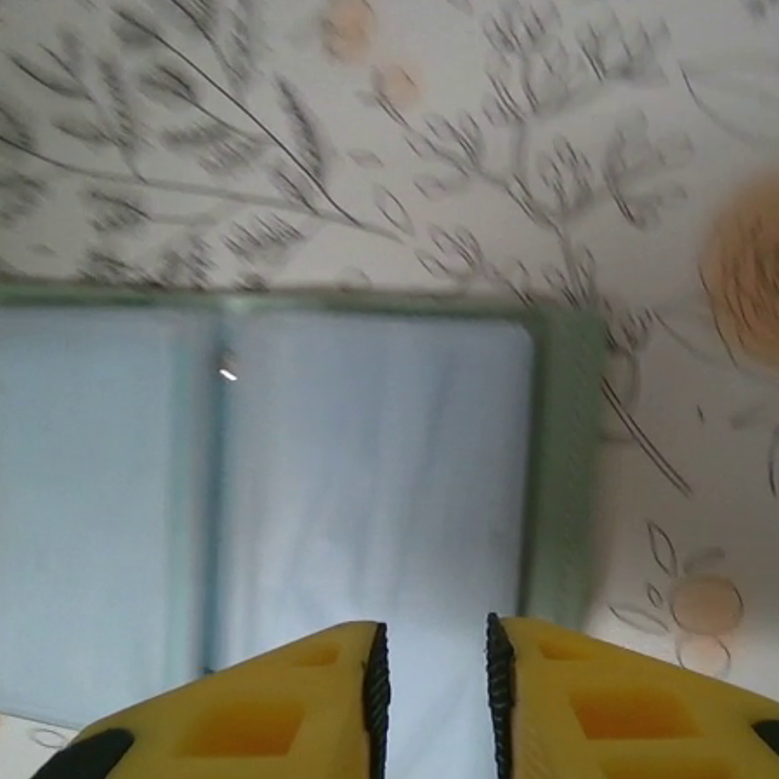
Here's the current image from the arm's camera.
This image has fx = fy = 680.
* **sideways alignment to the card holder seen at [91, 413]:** 3.1 inches left.
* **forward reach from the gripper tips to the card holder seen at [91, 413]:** 2.7 inches.
